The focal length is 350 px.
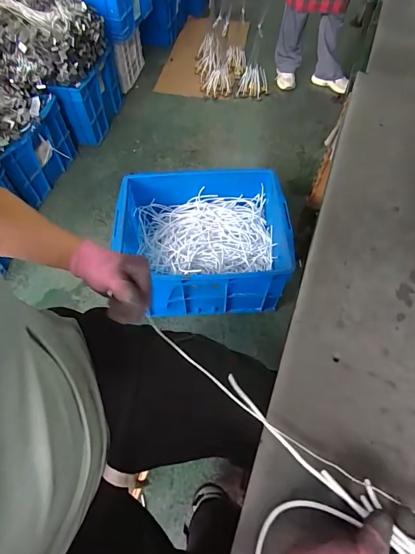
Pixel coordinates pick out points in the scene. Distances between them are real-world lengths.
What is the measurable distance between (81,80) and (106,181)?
1.449 feet

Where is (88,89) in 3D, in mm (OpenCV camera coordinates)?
(-532, -840, 1452)

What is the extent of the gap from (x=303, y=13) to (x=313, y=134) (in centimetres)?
58.8

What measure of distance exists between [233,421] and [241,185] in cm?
91.1

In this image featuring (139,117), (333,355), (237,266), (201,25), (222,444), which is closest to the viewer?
(333,355)

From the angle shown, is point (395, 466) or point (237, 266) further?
point (237, 266)

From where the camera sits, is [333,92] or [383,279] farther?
[333,92]

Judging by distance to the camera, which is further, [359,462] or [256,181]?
[256,181]

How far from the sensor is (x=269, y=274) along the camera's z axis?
1033mm

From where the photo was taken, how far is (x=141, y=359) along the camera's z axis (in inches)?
21.14

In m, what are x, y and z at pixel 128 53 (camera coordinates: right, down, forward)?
(-0.438, -1.234, 1.778)

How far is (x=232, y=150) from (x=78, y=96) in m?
0.738

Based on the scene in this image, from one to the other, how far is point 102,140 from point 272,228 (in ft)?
3.435

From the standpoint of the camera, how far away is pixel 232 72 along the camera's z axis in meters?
1.828

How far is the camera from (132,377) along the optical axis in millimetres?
540

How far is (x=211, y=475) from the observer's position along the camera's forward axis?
3.540 feet

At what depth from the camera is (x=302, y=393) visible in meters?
0.469

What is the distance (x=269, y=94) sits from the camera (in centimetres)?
188.1

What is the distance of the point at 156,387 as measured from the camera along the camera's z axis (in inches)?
21.21

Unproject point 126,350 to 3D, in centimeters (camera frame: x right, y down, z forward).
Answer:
(-12.2, 10.6, 53.5)

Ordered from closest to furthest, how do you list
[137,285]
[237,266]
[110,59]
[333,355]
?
[137,285] → [333,355] → [237,266] → [110,59]

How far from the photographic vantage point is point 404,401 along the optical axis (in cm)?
45.9

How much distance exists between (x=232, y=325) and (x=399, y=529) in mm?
970
